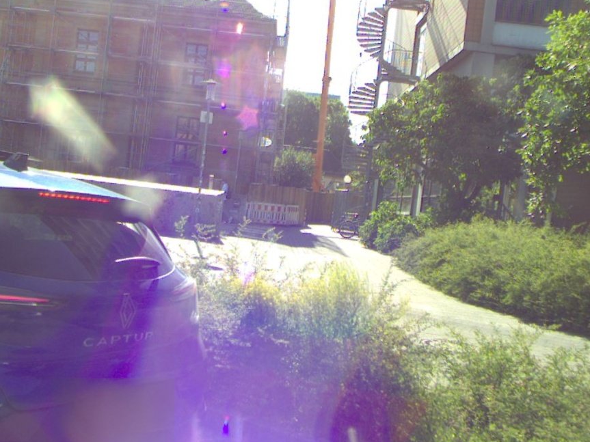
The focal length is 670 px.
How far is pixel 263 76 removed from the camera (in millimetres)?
36872

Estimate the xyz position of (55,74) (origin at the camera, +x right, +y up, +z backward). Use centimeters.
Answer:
(-1357, 793, -3666)

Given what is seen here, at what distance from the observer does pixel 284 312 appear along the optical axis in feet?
16.3

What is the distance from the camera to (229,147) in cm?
3670

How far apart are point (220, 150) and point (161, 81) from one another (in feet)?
16.6

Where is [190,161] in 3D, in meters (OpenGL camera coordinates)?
(-5.79, 3.15, -36.56)

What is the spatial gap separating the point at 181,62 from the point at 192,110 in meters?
2.67

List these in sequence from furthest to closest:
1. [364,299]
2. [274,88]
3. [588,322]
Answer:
[274,88]
[588,322]
[364,299]

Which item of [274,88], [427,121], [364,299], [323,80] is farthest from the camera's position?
[323,80]

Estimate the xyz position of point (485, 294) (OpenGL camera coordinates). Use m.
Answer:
(3.26, -1.22, -12.23)

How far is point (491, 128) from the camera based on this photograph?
864 inches

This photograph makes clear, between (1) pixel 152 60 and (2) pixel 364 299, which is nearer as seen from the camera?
(2) pixel 364 299

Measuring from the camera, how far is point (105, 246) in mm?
2695

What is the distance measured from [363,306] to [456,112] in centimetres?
1855

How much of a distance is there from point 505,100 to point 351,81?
1483cm

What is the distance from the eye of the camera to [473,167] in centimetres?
2387

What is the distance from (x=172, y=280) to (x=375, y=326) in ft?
8.56

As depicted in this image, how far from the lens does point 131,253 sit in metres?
2.82

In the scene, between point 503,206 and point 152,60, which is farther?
point 152,60

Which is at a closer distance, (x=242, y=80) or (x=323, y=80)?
(x=242, y=80)

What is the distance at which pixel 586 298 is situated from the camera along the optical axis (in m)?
10.4

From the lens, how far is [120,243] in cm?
280

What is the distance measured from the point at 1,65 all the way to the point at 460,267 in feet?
108
